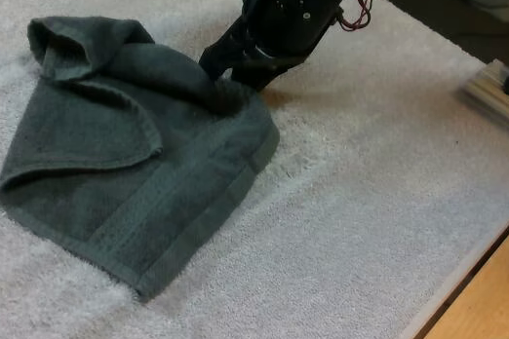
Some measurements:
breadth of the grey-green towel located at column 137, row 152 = 17.3cm
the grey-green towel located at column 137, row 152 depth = 43.3cm
